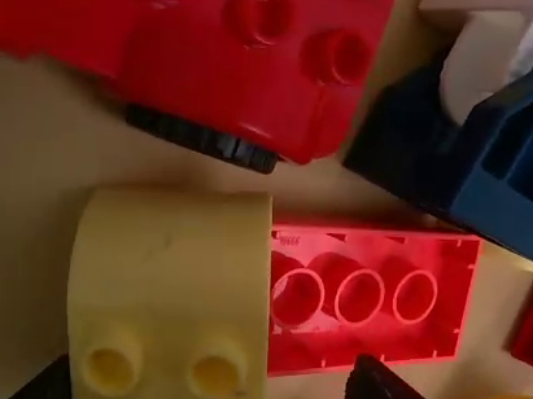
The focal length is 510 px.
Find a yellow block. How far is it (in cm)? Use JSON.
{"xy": [169, 293], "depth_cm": 8.0}
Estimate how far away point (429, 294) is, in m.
0.120
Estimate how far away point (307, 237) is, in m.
0.108
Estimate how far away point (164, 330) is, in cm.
8.0
